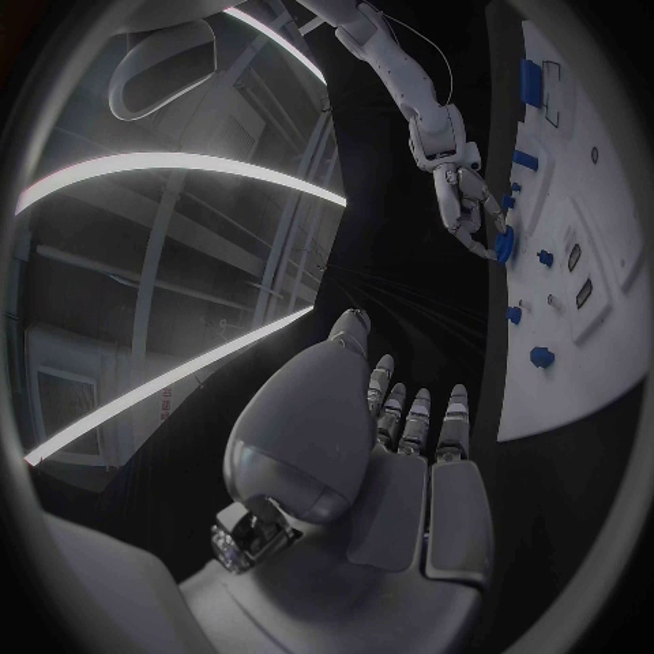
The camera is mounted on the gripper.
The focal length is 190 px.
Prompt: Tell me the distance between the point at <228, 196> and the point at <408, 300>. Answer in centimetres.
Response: 221.9 cm.

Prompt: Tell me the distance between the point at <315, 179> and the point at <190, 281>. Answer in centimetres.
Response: 235.5 cm.

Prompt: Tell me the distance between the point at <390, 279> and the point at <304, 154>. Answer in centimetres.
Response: 257.9 cm.

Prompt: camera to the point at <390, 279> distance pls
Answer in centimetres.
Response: 118.8 cm.

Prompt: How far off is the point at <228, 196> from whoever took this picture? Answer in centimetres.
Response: 184.2 cm.

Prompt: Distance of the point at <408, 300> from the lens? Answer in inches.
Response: 43.0 in.

